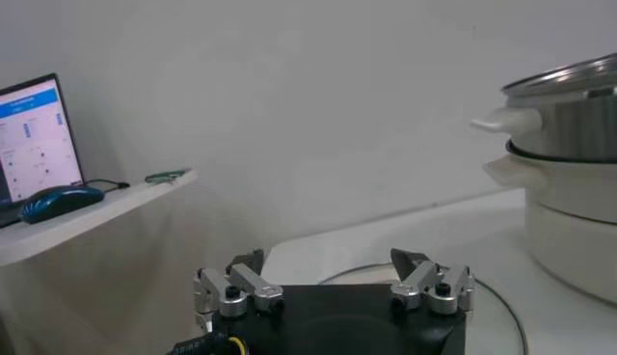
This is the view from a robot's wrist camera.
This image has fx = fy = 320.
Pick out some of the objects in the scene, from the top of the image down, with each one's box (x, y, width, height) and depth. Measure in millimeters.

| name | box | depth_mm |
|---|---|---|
| white electric steamer pot | [471, 54, 146, 249] | 290 |
| black laptop | [0, 73, 83, 154] | 648 |
| teal computer mouse | [19, 185, 86, 39] | 423 |

